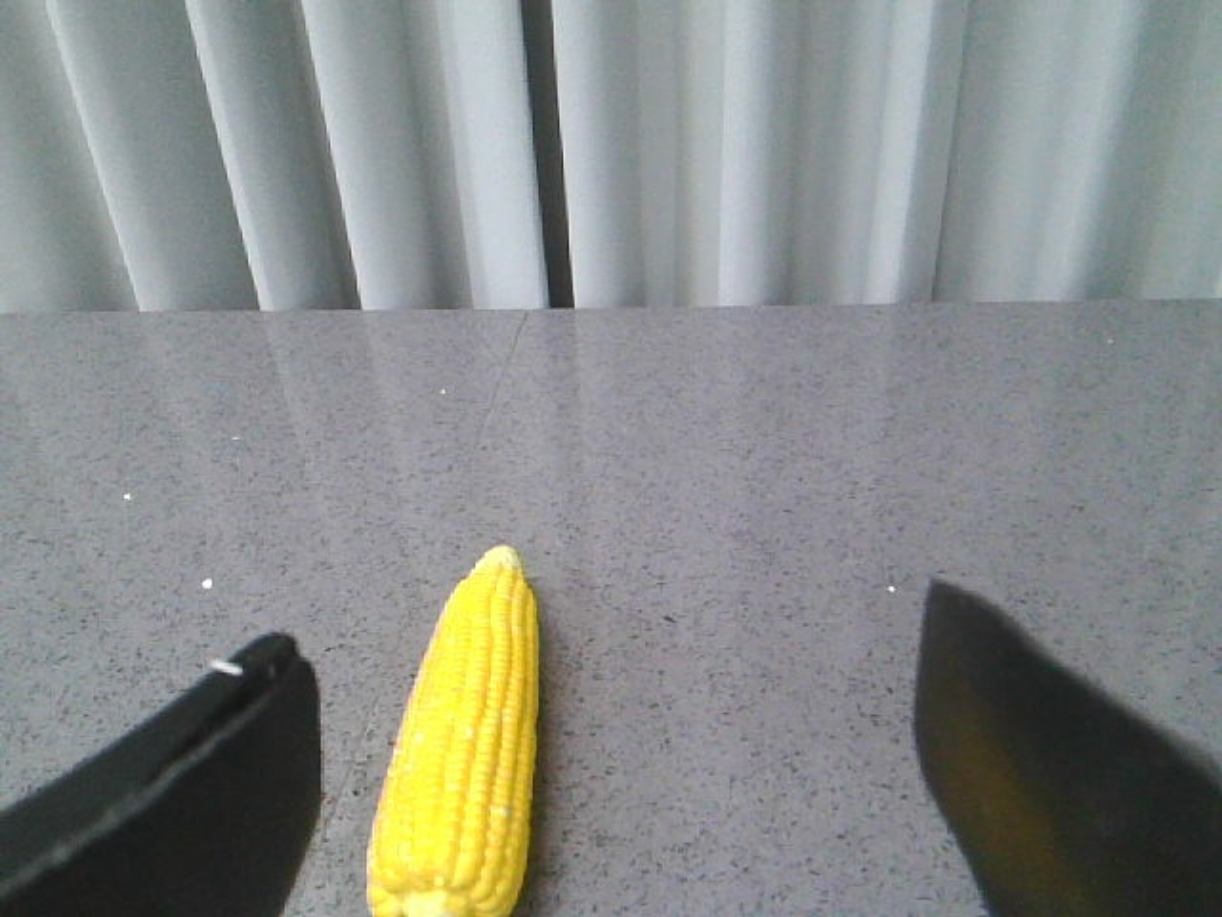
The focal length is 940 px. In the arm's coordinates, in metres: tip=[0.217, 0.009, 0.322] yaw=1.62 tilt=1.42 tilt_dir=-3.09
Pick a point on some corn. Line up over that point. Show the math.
Corn: at (463, 742)
Going straight down, the gripper lands: below the image
Gap right in the image ≈ -0.066 m
Gap up in the image ≈ 0.143 m
Image right, in the arm's axes = (cos(yaw), sin(yaw)) = (cos(1.62), sin(1.62)) = (-0.049, 0.999)
Image up, in the arm's axes = (-sin(yaw), cos(yaw)) = (-0.999, -0.049)
Move = gap right × image right + gap up × image up = -0.066 × (-0.049, 0.999) + 0.143 × (-0.999, -0.049) = (-0.140, -0.073) m
Goal = tip + move = (0.217, 0.009) + (-0.140, -0.073) = (0.077, -0.064) m
Length of the move = √((-0.140)² + (-0.073)²) = 0.158 m
Lined up already (within 0.02 m)? 0.158 ≥ 0.02, so no
